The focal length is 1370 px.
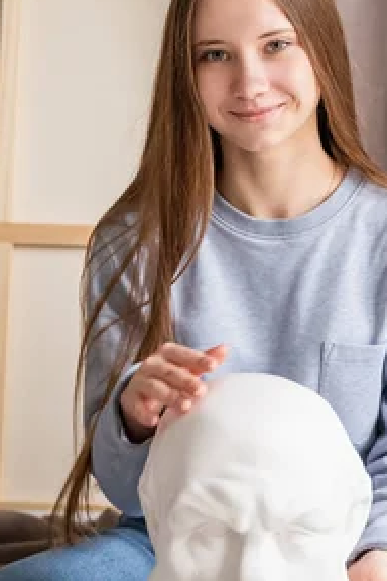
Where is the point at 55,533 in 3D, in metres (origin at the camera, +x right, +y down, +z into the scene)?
(-0.21, 0.36, 2.06)

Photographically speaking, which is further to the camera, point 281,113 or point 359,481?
point 281,113

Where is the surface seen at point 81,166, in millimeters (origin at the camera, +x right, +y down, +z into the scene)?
(-219, -242, 2677)

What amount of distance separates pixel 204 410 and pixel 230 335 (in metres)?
0.44

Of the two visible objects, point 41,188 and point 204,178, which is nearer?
point 204,178

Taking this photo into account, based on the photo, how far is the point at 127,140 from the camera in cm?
266

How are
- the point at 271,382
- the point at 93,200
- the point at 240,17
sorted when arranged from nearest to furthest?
the point at 271,382 → the point at 240,17 → the point at 93,200

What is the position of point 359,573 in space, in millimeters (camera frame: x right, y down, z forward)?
(178, 304, 1471)

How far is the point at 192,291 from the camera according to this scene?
178 cm

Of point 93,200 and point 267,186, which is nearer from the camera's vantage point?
point 267,186

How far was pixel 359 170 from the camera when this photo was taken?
1.85 meters

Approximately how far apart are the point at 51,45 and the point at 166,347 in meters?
1.40

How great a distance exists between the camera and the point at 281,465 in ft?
4.18

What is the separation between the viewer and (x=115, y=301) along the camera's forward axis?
178 centimetres

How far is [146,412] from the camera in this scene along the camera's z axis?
1464 millimetres

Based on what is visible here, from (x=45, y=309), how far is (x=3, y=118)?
1.25 ft

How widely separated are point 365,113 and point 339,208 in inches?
33.3

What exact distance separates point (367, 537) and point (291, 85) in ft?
1.84

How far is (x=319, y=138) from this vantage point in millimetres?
1848

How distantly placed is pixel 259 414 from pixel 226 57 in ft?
1.88

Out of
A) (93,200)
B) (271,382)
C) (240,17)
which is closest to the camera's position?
(271,382)

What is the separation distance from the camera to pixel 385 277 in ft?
5.80

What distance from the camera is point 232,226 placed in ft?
5.90
